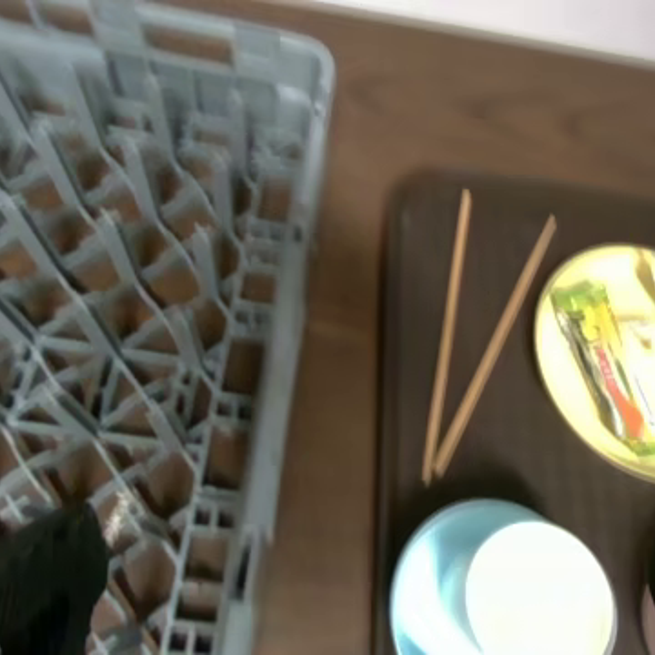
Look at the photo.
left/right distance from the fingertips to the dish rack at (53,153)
8.7 inches left
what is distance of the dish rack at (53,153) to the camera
15.9 inches
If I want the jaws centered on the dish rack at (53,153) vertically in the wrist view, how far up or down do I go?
0.1 inches up
